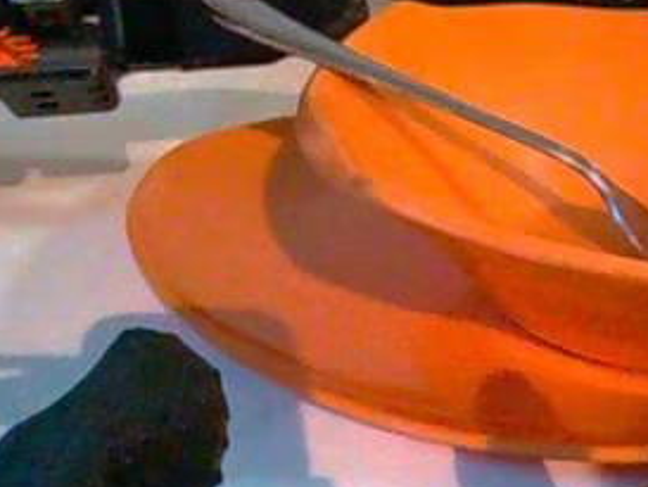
direct distance the orange plate seen at [324, 324]–the spot at pixel [639, 343] (millimeters): 84
the spot at pixel [255, 452] distance to camera (millimeters): 226
additional distance the spot at pixel [24, 226] beyond the orange plate seen at [324, 324] (millimeters): 84
more remote of the spot at pixel [143, 55] and the spot at pixel [300, 376]: spot at pixel [143, 55]
